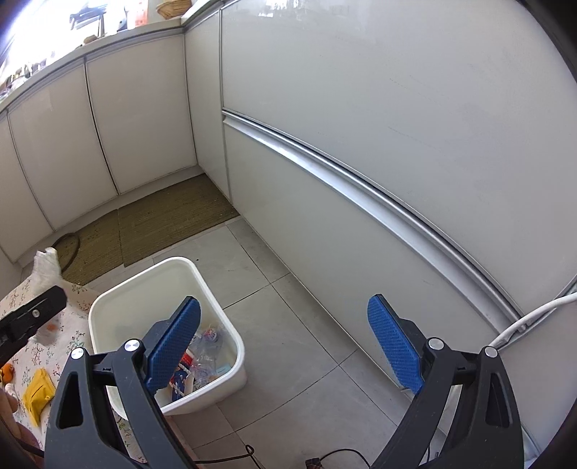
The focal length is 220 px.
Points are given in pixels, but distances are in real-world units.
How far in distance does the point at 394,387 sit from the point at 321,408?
0.628 feet

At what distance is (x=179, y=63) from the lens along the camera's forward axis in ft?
1.928

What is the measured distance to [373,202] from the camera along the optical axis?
0.263 meters

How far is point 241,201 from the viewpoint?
655 millimetres

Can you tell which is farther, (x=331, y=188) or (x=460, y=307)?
(x=331, y=188)

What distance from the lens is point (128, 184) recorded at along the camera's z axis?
786 mm

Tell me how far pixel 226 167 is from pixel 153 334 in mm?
629

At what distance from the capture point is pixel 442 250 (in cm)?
19.4

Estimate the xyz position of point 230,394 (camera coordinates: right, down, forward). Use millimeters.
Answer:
(-122, 355, 406)

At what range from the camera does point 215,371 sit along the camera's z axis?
35.8 centimetres

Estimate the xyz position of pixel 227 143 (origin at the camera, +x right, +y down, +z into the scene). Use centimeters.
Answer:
(-15.7, -26.3, 56.6)

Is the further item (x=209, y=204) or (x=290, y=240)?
(x=209, y=204)

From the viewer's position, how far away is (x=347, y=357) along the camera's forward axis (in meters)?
0.481

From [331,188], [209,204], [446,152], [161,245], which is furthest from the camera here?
[209,204]

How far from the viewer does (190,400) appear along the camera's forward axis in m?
0.200

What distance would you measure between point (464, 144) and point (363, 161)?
0.129 metres

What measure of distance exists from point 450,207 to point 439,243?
0.041 metres

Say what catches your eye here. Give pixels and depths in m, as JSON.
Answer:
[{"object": "bin", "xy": [108, 299], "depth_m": 0.283}]
